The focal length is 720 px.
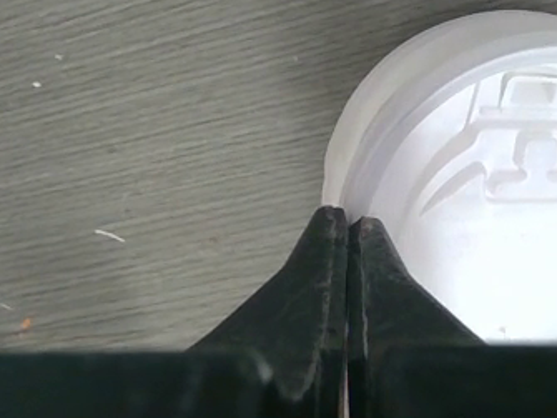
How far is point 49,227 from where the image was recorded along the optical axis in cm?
23.8

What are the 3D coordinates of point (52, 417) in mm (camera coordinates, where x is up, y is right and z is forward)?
(-9, -10, 35)

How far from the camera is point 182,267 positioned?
232 mm

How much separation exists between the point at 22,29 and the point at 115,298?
0.290 ft

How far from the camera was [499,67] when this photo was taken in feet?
0.497

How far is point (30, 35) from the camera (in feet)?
0.701

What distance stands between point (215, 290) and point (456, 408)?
7.97 inches

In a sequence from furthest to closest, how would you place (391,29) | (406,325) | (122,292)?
(122,292)
(391,29)
(406,325)

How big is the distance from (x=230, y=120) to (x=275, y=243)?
4.0cm

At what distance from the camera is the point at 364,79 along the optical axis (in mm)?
191

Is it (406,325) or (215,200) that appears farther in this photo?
(215,200)

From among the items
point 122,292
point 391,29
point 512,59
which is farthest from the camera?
point 122,292

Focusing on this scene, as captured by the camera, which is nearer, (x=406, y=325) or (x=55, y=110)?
(x=406, y=325)

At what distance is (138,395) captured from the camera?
3.5 centimetres

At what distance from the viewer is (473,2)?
0.180m

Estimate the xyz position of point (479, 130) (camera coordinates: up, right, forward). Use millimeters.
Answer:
(18, 45, 157)

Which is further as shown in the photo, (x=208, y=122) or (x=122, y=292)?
(x=122, y=292)

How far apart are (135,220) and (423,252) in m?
0.100

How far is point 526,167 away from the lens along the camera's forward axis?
15.9 centimetres

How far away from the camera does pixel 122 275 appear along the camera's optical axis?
239 mm

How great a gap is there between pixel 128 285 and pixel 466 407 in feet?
0.704

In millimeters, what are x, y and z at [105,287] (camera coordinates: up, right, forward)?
(-25, -55, 242)
